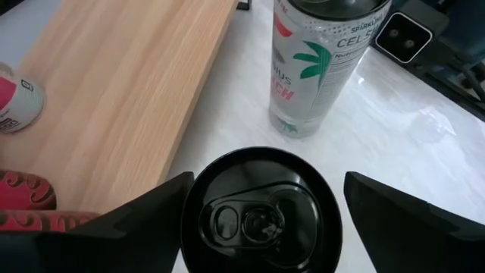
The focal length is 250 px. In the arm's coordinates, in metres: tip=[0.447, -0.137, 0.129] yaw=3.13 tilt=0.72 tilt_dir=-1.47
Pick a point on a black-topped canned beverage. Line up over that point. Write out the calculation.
Black-topped canned beverage: at (258, 216)
Going straight down, the gripper lands at: (267, 181)
Gap right in the image ≈ -0.003 m
Gap up in the image ≈ -0.016 m
Image right, in the arm's axes = (cos(yaw), sin(yaw)) = (cos(3.13), sin(3.13)) = (-1.000, 0.012)
Image up, in the arm's axes = (-sin(yaw), cos(yaw)) = (-0.012, -1.000)
Move = gap right × image right + gap up × image up = -0.003 × (-1.000, 0.012) + (-0.016) × (-0.012, -1.000) = (0.003, 0.016) m
New position = tip + move = (0.447, -0.137) + (0.003, 0.016) = (0.450, -0.121) m
Distance to move = √(0.003² + 0.016²) = 0.016 m
Lined up to begin with (within 0.02 m)? 0.016 < 0.02, so yes
